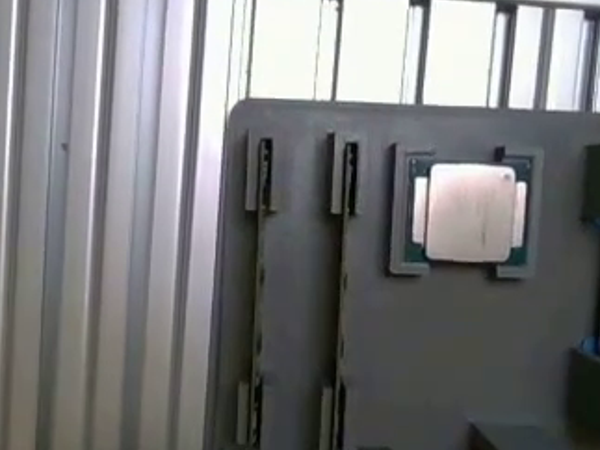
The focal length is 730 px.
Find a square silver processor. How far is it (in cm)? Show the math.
Position in the image: (470, 209)
Edges: (415, 212), (522, 212)
Apparent span = 522 - 415 = 107 px
True span ~ 4.7 cm
Depth = focal length * true span / apparent span = 730 * 4.7 / 107 = 32.1 cm
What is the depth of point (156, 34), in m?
0.334
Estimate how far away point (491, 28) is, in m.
0.332
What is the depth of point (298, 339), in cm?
33.3
